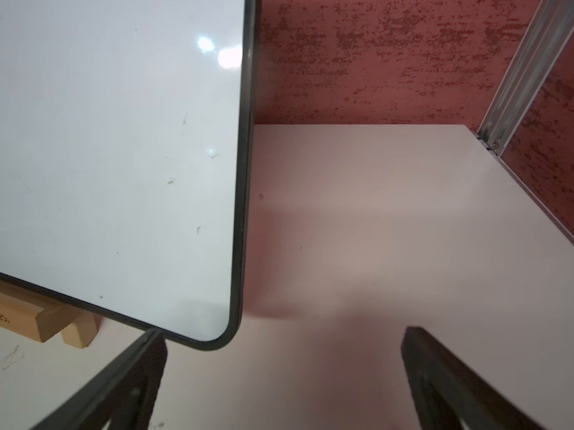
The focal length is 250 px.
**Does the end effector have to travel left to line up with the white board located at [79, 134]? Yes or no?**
yes

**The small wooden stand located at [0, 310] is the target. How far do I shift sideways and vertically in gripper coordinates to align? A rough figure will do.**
The gripper should go 18 centimetres left and 4 centimetres down.

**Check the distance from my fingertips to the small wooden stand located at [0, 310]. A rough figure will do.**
Around 19 centimetres, I'd say.

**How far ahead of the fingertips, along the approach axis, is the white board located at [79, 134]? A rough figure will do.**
I'd say 7 centimetres.

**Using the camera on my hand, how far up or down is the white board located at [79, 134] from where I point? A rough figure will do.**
6 centimetres up relative to the gripper axis.

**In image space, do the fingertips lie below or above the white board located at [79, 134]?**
The fingertips appear below the white board located at [79, 134] in the 2D image.

